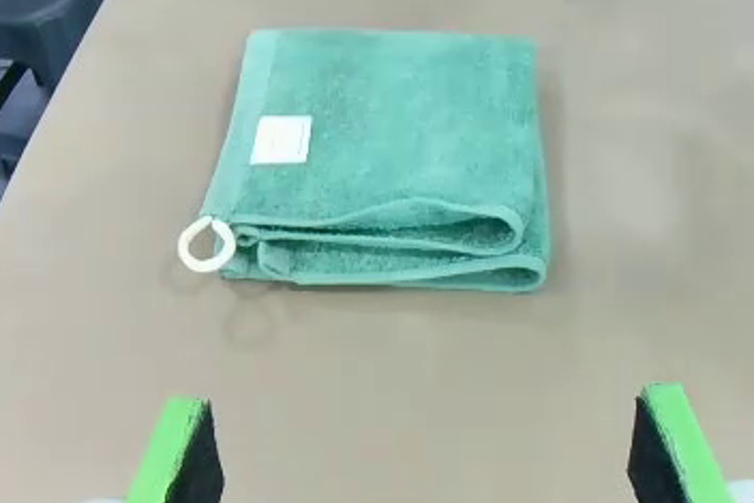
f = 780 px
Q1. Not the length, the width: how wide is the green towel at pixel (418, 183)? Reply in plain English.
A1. Close to 18.0 cm.

